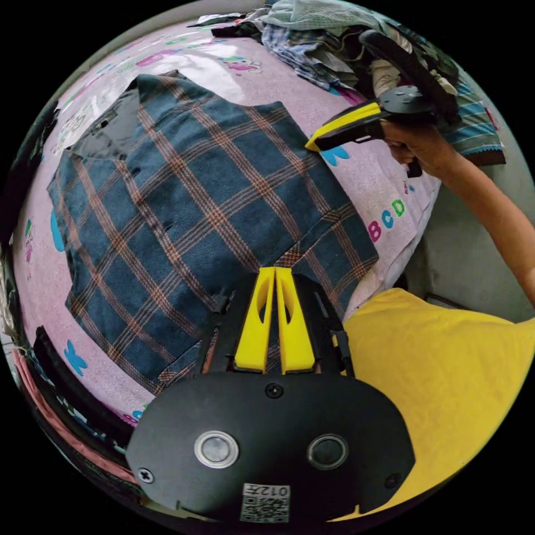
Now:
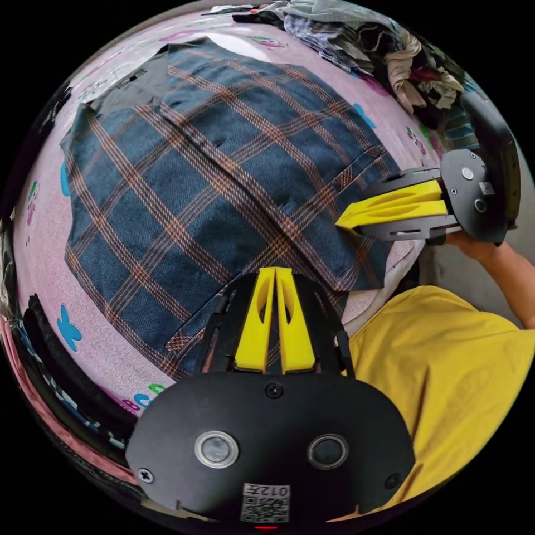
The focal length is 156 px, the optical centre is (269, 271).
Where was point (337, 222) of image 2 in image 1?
hidden
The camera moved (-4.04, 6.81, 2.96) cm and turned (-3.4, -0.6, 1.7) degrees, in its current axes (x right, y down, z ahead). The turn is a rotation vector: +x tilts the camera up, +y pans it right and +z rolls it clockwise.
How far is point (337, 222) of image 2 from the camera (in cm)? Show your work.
In image 1: hidden, so can't triangulate
Estimated depth ≈ 16.7 cm
